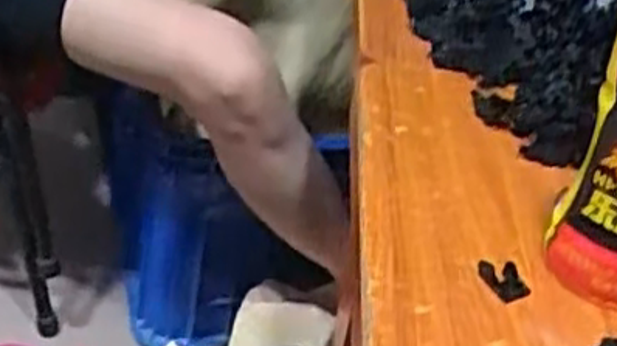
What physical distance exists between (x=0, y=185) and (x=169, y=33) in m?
0.49

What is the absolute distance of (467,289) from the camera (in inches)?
20.59

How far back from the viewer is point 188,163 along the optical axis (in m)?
1.22

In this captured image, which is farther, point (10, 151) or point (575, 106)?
point (10, 151)

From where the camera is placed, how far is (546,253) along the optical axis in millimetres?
546

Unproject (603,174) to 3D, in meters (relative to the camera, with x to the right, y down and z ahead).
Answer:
(0.144, 0.001, 0.500)

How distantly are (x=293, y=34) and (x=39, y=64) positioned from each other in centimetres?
51.4

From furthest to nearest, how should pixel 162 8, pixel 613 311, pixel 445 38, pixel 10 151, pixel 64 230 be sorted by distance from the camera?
pixel 64 230, pixel 10 151, pixel 162 8, pixel 445 38, pixel 613 311

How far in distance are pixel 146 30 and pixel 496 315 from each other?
0.52m

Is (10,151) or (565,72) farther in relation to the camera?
(10,151)

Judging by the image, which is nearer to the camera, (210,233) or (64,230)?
(210,233)

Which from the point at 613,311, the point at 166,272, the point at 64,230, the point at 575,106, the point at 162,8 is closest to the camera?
the point at 613,311

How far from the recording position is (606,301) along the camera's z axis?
0.52 m

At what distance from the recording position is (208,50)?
911 millimetres

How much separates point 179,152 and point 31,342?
30.0 centimetres

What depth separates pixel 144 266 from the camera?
144.8cm

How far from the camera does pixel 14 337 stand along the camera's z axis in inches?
51.41

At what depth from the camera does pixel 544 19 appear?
732 millimetres

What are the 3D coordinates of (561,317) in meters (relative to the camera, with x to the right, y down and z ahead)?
(0.126, 0.072, 0.512)

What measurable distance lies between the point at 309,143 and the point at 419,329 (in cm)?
58.7

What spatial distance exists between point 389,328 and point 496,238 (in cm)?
9.9

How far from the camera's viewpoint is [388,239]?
21.88 inches

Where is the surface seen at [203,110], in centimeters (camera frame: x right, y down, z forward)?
(-9.7, -5.8, 97.9)
